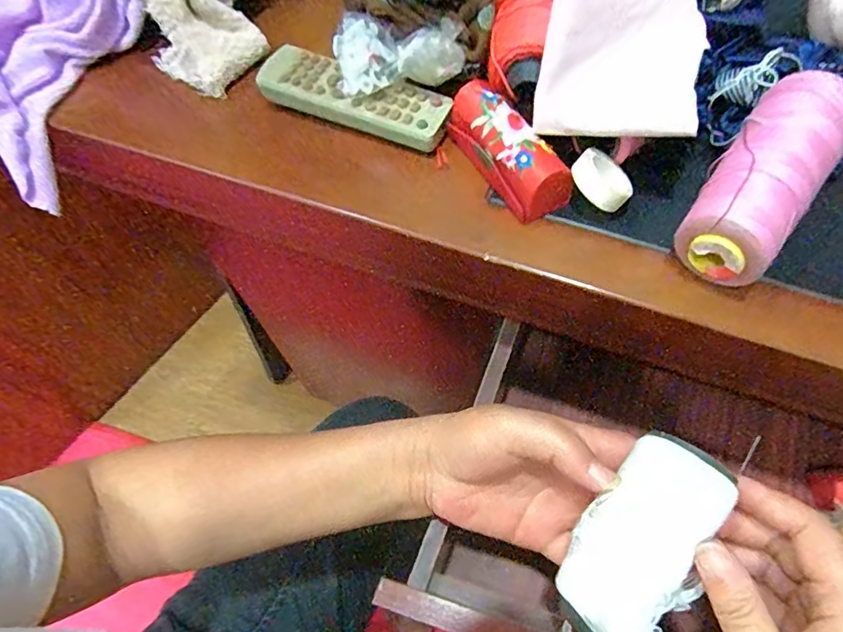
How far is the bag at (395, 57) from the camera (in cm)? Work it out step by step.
Opposite edges: (335, 59), (463, 45)
Physical span parallel to the image plane ~ 7.8 cm
Span in pixels = sqrt((463 - 335)**2 + (59 - 45)**2) = 129 px
Focal length ~ 510 px
Depth = focal length * physical span / span in pixels = 510 * 7.8 / 129 = 30.8 cm
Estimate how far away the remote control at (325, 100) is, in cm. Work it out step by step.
Opposite edges: (259, 67), (444, 130)
Physical span parallel to the image plane ~ 12.3 cm
Span in pixels = sqrt((444 - 259)**2 + (130 - 67)**2) = 195 px
Depth = focal length * physical span / span in pixels = 510 * 12.3 / 195 = 32.2 cm
